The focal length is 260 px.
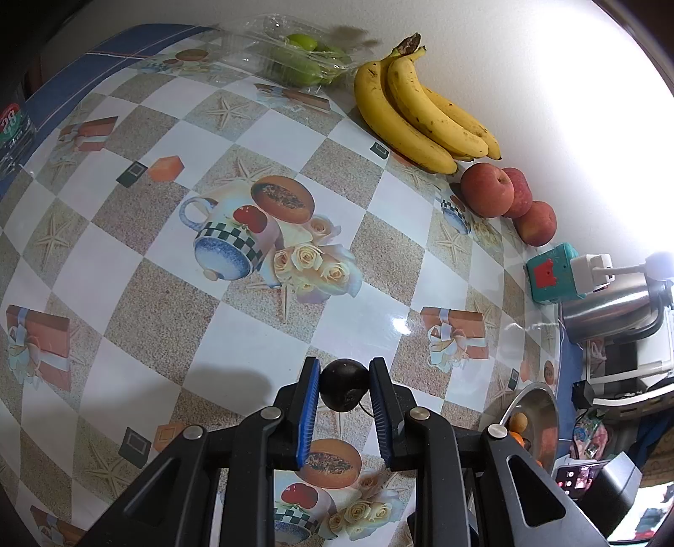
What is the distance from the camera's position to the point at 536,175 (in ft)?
1.03

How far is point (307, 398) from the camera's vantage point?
0.279 ft

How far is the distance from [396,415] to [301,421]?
3.0 centimetres

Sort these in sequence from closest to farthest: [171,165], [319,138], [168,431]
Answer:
1. [168,431]
2. [171,165]
3. [319,138]

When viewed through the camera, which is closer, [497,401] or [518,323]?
[497,401]

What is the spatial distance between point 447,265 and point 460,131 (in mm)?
162

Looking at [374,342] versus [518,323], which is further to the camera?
[518,323]

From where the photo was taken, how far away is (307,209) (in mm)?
195

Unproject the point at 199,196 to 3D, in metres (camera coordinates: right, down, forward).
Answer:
(-0.107, -0.075, 0.162)

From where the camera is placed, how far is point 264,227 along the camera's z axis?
17.8 cm

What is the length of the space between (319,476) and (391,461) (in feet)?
0.40

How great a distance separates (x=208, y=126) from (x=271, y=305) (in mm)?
176

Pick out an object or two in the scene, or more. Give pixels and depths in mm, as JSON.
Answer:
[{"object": "small dark round fruit", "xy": [343, 389], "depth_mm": 108}]

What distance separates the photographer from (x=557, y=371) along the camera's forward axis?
319 millimetres

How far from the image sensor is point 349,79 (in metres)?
0.24

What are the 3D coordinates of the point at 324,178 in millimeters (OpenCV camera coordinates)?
(-14, -103, 208)

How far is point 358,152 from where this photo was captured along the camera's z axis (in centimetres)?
23.2

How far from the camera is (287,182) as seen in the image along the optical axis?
19.3cm
